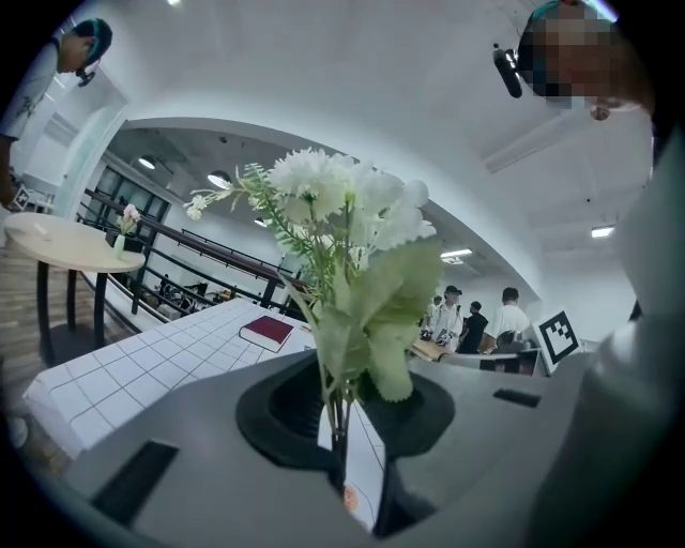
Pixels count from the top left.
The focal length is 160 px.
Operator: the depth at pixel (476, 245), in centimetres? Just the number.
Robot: 173.7
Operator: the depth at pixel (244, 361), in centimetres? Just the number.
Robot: 39.4
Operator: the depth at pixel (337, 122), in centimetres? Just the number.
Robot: 121.5
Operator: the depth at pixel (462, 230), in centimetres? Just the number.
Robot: 160.8
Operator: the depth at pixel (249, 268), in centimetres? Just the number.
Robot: 110.2
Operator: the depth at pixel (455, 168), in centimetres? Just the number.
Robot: 154.8
